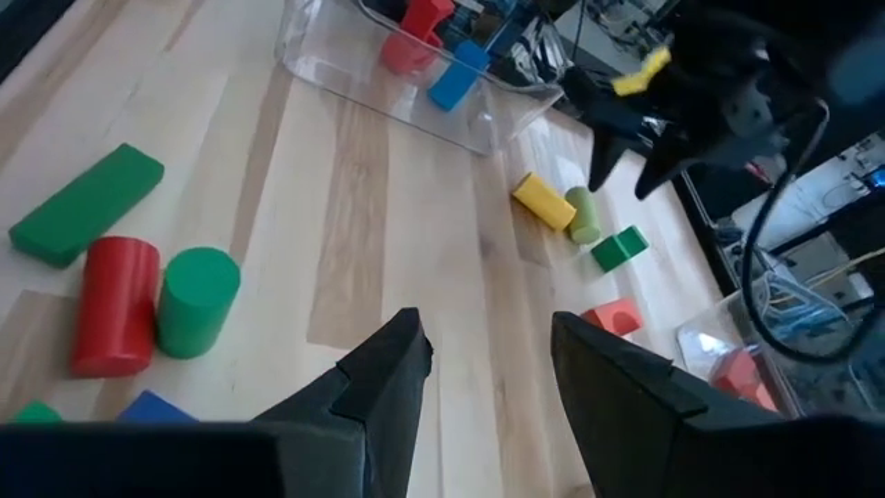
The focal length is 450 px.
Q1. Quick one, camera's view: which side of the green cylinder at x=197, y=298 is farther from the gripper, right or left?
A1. left

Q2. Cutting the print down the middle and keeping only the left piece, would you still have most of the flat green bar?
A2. yes

